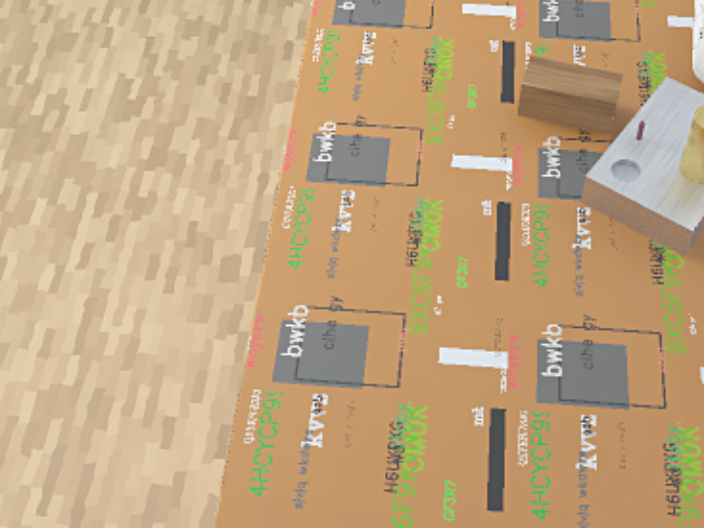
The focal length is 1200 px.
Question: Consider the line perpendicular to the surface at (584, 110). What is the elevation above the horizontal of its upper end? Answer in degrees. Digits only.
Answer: 0

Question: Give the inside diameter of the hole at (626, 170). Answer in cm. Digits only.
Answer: 2.4

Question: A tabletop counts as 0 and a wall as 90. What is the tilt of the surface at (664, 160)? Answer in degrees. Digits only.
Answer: 0

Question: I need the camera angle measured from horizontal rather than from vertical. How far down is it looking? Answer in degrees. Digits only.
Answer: 53

